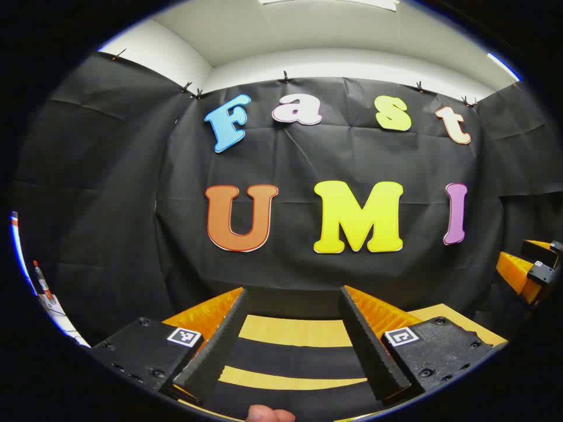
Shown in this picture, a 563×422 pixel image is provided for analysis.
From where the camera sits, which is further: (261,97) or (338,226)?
(261,97)

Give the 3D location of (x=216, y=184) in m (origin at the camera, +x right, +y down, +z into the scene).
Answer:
(-0.232, -0.105, 0.637)

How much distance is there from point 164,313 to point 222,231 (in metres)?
0.475

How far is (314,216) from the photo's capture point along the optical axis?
0.591 metres

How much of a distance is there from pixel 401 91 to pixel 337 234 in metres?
0.844

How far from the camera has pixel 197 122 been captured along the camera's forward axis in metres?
0.675

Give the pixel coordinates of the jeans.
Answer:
[293, 358]

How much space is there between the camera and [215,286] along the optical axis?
2.004ft

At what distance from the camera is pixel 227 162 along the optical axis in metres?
0.640

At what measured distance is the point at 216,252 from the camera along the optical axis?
2.029 ft

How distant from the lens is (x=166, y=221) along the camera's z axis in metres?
0.628

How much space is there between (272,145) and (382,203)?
43.9 centimetres

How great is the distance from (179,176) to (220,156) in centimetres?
18.5

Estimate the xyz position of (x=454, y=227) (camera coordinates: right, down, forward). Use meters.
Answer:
(0.630, 0.064, 0.466)

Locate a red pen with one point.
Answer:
(44,287)

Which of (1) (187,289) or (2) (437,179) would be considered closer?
(2) (437,179)

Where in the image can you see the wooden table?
(294, 331)

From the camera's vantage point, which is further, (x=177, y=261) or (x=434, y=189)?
(x=177, y=261)

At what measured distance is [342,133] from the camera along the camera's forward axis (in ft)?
1.951

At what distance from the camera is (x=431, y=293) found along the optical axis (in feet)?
1.634
